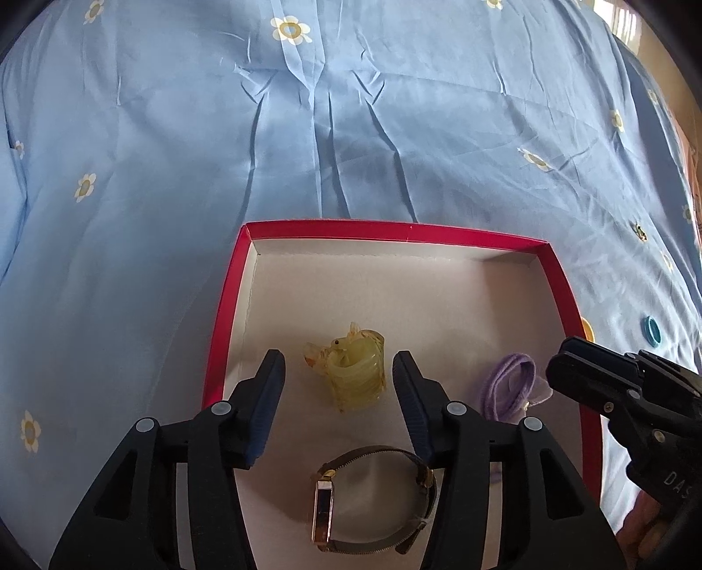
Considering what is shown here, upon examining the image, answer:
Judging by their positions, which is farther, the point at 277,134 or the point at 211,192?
the point at 277,134

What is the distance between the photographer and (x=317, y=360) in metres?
0.118

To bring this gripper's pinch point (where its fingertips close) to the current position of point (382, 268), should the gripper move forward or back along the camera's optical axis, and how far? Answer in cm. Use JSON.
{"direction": "forward", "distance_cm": 3.3}

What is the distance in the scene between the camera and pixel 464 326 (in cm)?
14.6

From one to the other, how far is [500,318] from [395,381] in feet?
0.293

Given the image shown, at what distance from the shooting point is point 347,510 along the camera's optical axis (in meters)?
0.096

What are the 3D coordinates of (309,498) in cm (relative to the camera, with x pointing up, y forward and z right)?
(-10.0, 9.9, -1.4)

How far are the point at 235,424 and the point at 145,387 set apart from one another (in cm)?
10.2

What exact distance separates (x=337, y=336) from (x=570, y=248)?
0.218m

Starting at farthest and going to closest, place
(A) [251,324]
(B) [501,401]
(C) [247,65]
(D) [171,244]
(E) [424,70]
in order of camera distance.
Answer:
(E) [424,70] > (C) [247,65] > (D) [171,244] > (A) [251,324] > (B) [501,401]

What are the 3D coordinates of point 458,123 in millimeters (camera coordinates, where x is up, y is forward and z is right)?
(193, 252, 140)

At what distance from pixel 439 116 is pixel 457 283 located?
0.727 feet

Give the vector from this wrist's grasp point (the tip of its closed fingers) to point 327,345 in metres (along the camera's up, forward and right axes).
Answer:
(0.005, 0.009, -0.006)

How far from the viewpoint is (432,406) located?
0.078m

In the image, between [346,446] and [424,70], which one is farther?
[424,70]

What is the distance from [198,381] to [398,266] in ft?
0.444

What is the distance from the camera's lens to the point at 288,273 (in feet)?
0.523

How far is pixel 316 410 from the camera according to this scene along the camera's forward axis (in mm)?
122

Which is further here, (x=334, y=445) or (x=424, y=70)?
(x=424, y=70)

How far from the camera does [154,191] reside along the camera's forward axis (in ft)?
0.730

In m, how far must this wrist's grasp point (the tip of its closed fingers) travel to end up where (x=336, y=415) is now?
0.028

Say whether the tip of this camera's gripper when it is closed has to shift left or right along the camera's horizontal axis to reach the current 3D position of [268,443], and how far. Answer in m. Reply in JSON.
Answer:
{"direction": "left", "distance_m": 0.034}

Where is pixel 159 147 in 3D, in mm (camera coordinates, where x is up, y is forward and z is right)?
(166, 234, -211)

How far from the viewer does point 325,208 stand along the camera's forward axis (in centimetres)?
21.0

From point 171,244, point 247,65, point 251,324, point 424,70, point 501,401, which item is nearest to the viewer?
point 501,401

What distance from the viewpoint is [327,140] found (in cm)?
24.3

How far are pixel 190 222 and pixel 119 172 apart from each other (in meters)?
0.173
